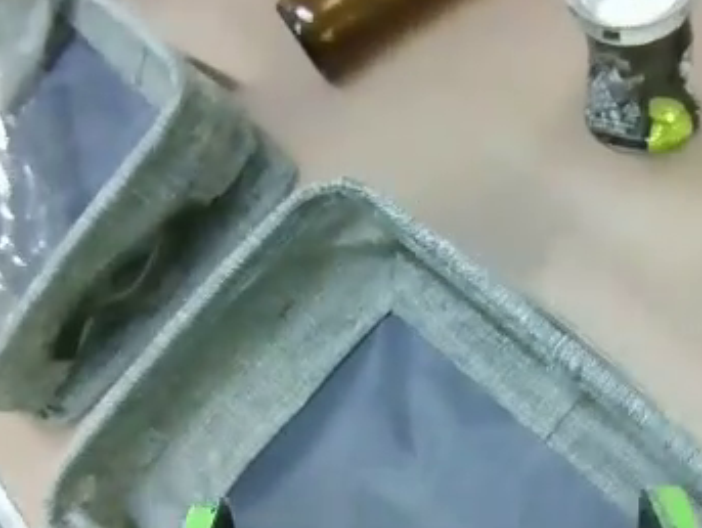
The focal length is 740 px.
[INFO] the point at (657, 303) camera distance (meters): 0.34
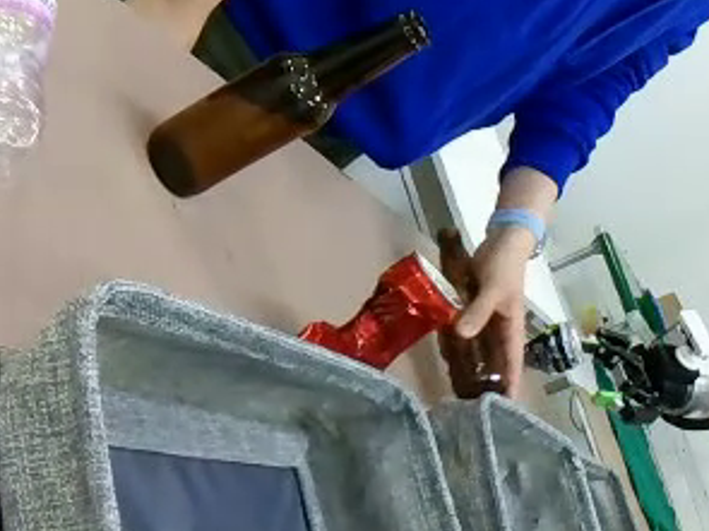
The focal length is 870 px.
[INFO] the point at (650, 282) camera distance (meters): 3.73
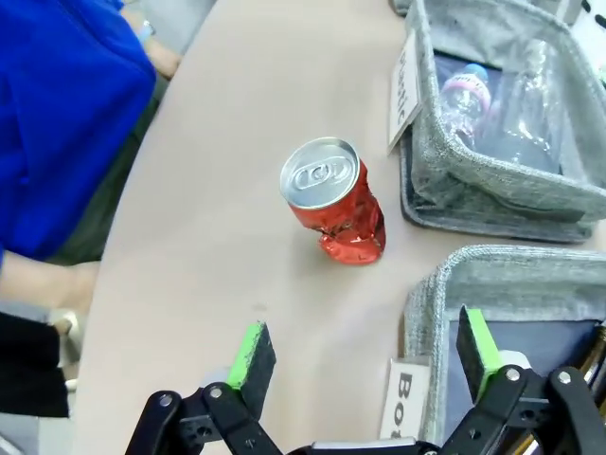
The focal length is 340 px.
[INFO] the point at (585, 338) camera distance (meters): 0.23
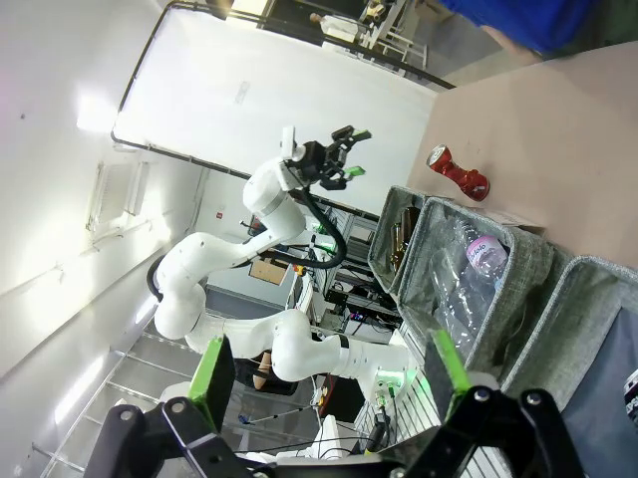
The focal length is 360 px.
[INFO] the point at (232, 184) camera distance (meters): 4.93
